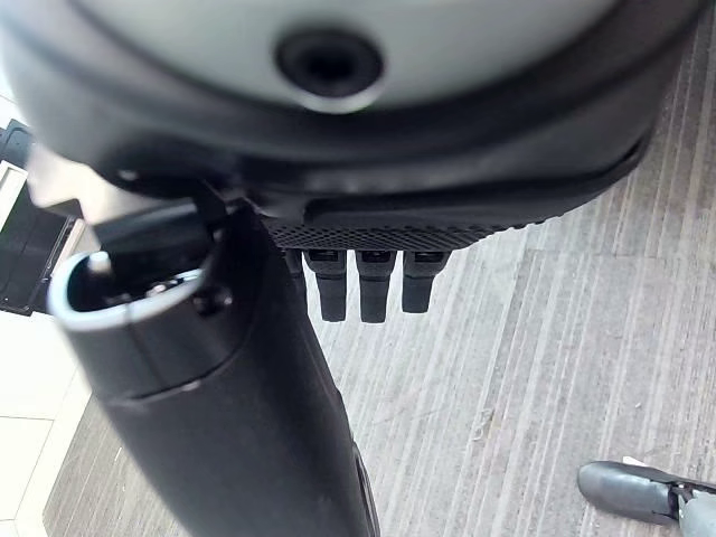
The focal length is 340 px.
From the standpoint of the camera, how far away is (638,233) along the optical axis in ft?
1.79

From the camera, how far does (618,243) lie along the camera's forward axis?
558 mm

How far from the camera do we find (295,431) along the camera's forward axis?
0.07 metres

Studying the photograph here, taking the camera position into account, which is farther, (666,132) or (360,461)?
(666,132)

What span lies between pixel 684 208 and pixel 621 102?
66.5 centimetres

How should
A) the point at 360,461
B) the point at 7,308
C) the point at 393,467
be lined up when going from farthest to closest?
1. the point at 7,308
2. the point at 393,467
3. the point at 360,461

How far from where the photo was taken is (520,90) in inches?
1.97

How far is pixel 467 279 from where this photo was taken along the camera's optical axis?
0.70 metres

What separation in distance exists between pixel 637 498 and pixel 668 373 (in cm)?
17.7

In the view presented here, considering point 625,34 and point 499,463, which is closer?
point 625,34

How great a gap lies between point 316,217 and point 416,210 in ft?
0.07

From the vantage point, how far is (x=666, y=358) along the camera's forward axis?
0.48 m

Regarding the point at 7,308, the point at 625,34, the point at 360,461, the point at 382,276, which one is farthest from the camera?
the point at 7,308

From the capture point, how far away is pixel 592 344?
53.7 centimetres

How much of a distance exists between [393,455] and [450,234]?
697 millimetres

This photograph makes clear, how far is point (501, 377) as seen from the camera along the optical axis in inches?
23.67

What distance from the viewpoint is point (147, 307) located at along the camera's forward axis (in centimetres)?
4.9

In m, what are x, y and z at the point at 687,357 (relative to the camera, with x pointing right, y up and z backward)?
(0.464, -0.109, -0.468)

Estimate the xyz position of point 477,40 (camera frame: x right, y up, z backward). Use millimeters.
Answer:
(16, 32, -44)

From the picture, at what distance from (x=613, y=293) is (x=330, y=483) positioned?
0.63 metres

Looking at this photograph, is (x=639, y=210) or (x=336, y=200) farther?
(x=639, y=210)

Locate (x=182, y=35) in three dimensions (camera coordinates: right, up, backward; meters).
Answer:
(-0.022, 0.031, -0.043)

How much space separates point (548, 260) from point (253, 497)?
0.67 m
